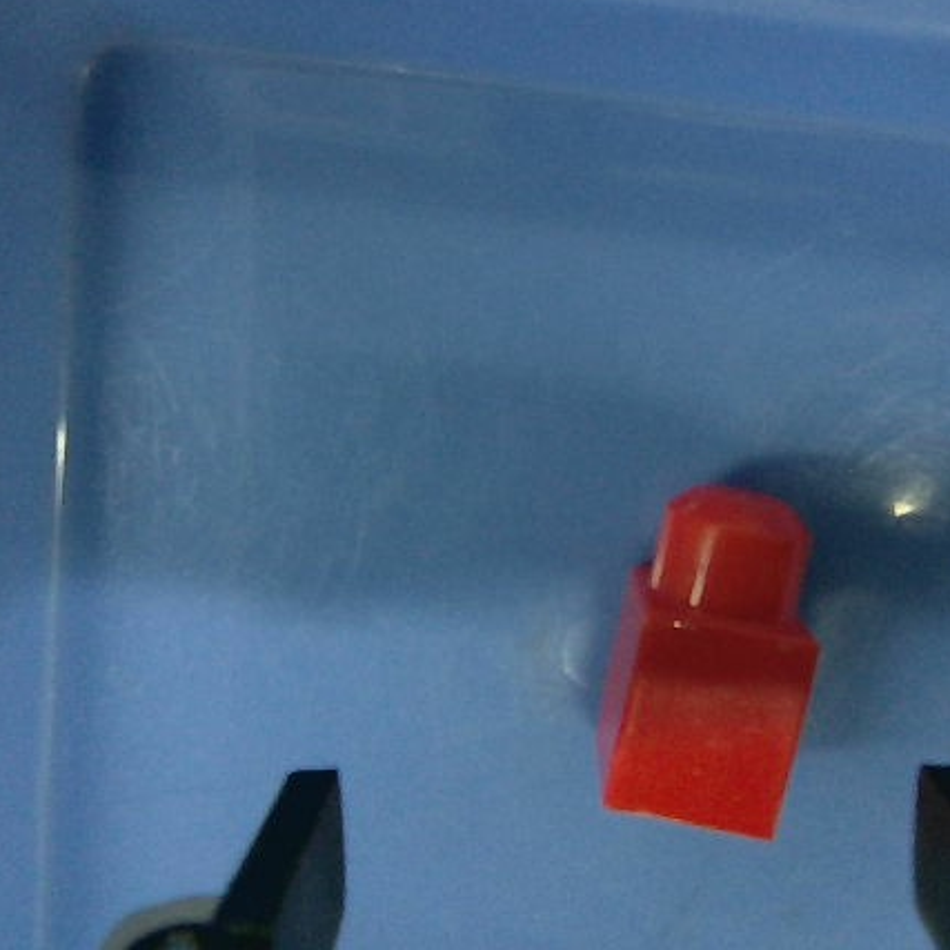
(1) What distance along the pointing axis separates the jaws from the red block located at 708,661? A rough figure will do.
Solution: 2 cm.
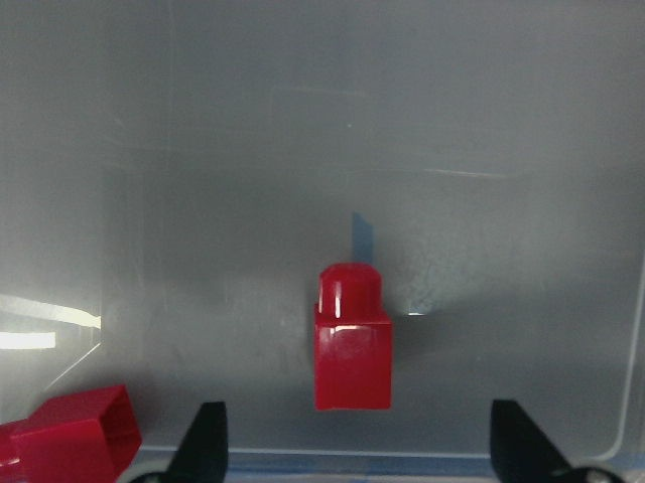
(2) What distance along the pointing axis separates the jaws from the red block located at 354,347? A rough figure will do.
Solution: 3 cm.
